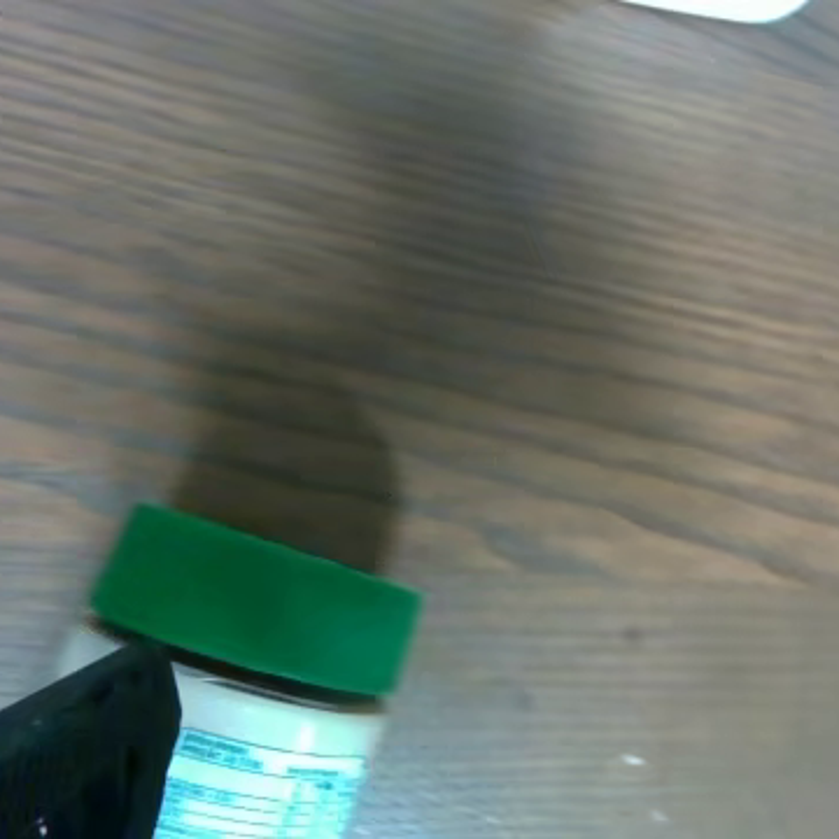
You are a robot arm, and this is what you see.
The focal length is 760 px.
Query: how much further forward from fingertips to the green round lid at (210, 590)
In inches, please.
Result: The fingertips would draw level with the green round lid at (210, 590) after a forward move of 1.5 in.
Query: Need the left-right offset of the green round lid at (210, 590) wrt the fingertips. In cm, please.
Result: The side-to-side move that centers the gripper on the green round lid at (210, 590) is 5.7 cm to the left.
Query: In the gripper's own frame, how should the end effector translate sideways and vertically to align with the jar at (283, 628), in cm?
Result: To line the gripper up with the jar at (283, 628) in its own frame, it should move 4.5 cm to the left and 2.4 cm down.
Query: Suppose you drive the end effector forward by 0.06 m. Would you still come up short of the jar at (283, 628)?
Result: no
